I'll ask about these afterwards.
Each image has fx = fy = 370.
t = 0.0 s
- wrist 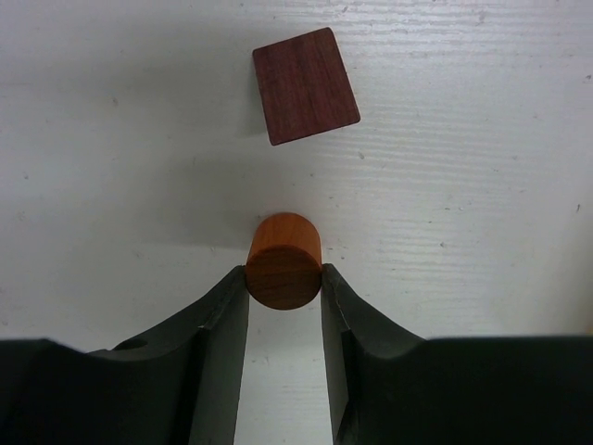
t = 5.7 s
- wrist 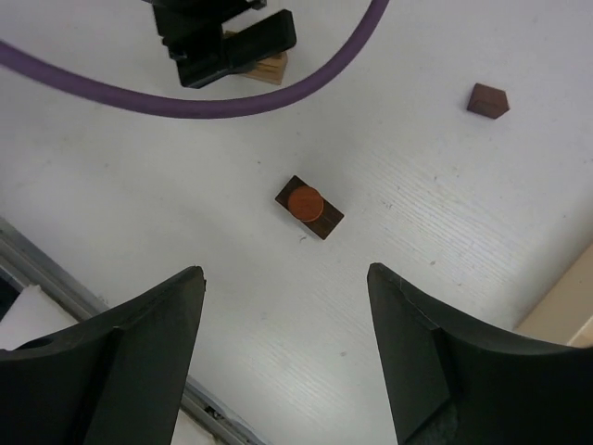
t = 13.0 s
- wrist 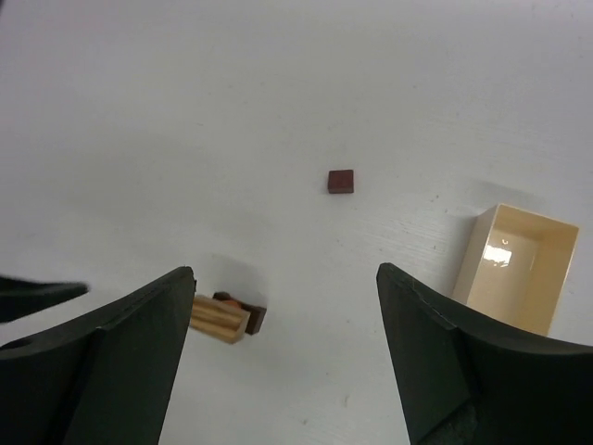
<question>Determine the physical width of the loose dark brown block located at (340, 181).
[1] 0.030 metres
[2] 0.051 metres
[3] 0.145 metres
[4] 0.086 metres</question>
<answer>[1]</answer>
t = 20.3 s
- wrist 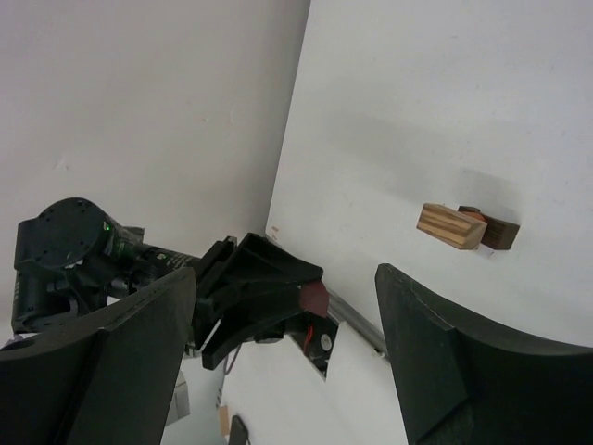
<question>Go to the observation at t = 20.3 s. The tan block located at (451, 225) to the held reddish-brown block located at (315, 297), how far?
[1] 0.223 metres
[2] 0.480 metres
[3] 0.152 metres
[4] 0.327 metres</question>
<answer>[3]</answer>
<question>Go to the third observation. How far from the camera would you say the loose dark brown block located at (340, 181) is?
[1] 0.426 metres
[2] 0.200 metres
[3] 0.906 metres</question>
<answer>[1]</answer>
